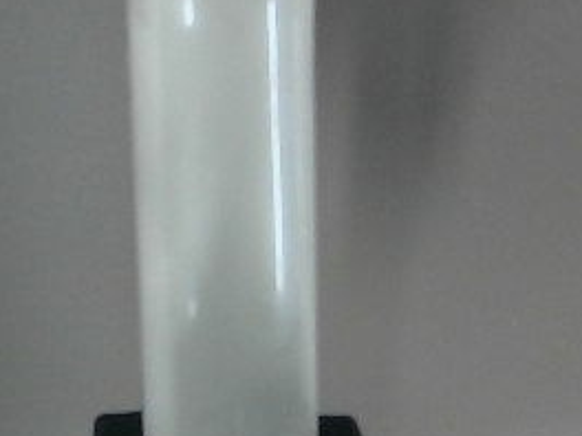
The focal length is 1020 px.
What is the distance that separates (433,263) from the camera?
282 millimetres

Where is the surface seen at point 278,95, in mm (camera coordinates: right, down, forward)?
(-1, -14, 117)

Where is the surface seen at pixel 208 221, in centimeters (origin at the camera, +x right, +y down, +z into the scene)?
(-1.0, 0.0, 12.3)

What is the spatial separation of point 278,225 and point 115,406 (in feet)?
0.60

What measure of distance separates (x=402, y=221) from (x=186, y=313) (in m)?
0.15

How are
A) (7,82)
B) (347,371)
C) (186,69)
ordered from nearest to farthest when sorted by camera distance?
(186,69) → (7,82) → (347,371)

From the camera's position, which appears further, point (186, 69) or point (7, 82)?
point (7, 82)

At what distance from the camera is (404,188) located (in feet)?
0.88

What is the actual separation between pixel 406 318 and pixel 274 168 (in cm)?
17.5

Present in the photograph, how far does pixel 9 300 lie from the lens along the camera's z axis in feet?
0.88

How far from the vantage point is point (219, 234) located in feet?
0.41

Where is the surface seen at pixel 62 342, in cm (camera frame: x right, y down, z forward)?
(-6.2, 3.4, 27.9)

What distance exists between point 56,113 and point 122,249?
43mm

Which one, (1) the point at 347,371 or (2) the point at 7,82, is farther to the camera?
(1) the point at 347,371

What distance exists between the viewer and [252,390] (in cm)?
13.5

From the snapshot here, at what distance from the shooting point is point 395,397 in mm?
304

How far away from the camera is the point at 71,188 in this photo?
25.5 cm

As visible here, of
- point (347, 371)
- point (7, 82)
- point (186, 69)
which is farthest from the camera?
point (347, 371)

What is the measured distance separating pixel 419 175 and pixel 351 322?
0.05 metres

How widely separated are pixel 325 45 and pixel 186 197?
0.13 metres

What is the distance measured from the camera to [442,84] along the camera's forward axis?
25.6cm

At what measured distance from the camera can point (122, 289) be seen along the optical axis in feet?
0.90
